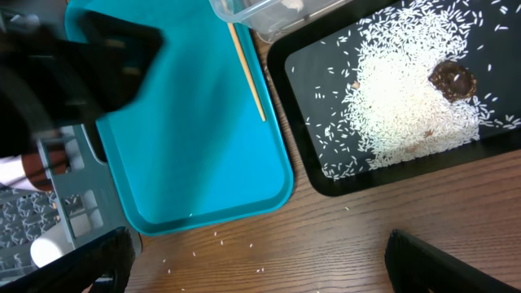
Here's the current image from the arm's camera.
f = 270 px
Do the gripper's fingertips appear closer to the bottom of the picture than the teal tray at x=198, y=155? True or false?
True.
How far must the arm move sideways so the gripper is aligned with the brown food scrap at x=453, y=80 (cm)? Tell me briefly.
Should be 18.9 cm right.
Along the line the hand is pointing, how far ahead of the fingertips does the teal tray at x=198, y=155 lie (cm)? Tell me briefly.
Roughly 28.0 cm.
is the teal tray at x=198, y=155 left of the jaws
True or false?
true
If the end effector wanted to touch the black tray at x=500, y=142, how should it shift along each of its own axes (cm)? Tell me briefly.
You'd move 23.6 cm right, 3.2 cm down and 16.4 cm forward.
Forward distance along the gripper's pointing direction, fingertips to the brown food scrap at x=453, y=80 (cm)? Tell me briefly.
The brown food scrap at x=453, y=80 is 18.8 cm ahead.
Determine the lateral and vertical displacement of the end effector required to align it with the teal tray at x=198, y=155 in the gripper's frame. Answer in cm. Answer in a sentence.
It's 9.1 cm left and 10.5 cm down in the gripper's frame.
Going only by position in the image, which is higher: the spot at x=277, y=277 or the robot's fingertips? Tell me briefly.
In the image, the robot's fingertips appear higher than the spot at x=277, y=277.
